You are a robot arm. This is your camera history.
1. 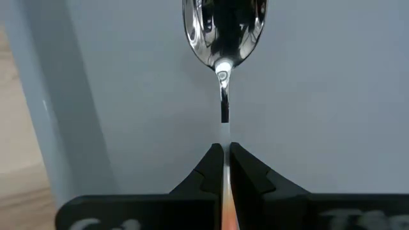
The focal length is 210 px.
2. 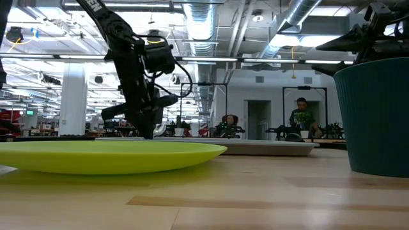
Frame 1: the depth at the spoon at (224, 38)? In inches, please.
3.7 inches
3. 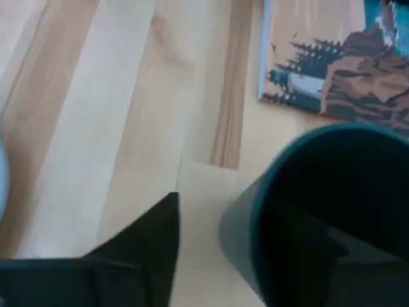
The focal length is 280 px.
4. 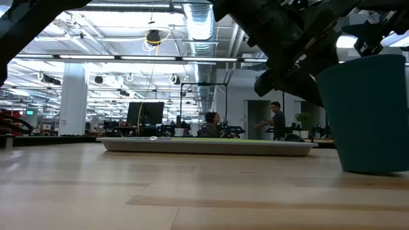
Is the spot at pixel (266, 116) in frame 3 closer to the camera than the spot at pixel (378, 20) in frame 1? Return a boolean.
false
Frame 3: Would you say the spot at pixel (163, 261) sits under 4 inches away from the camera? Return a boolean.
true
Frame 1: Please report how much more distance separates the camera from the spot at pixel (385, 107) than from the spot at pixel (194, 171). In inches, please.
3.4 inches
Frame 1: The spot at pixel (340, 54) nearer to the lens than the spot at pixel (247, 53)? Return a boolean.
false
